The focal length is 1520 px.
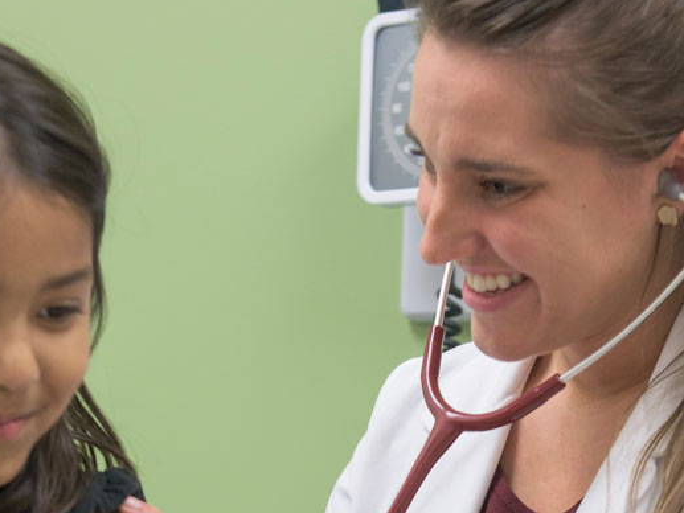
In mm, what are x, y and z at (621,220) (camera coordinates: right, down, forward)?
(224, -29, 1232)

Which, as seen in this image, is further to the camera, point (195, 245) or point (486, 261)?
point (195, 245)

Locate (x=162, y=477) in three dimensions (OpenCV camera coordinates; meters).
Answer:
(-0.24, 0.29, 2.00)

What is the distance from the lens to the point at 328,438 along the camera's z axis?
192 centimetres

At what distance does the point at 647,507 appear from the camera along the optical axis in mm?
1252

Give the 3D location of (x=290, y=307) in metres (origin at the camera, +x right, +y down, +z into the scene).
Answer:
(-0.07, 0.07, 1.95)

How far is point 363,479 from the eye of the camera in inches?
59.1

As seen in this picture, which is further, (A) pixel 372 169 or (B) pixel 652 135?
(A) pixel 372 169

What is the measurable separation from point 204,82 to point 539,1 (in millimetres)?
883

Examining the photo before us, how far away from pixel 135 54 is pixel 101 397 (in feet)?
1.53

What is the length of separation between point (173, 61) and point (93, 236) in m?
1.08

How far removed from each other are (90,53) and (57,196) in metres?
1.17

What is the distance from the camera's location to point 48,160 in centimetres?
95

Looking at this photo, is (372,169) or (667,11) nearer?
(667,11)

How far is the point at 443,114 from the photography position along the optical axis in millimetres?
1219

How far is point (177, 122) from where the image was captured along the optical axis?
79.7 inches

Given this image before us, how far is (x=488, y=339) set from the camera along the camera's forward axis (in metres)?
1.26

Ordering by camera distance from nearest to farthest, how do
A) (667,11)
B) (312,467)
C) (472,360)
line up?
(667,11), (472,360), (312,467)

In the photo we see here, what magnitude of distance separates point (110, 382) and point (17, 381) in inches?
44.7

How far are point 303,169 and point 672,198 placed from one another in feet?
2.58

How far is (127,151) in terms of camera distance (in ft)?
6.65

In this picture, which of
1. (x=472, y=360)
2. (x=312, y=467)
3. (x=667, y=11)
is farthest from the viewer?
(x=312, y=467)

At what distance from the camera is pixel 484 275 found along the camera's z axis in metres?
1.27
